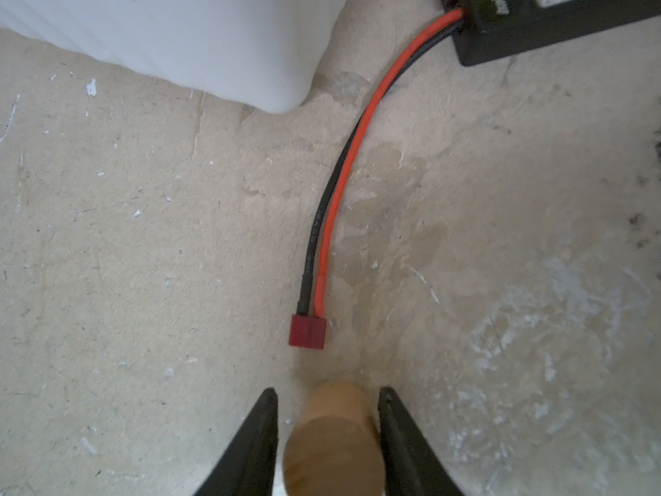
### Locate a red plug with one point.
307,331

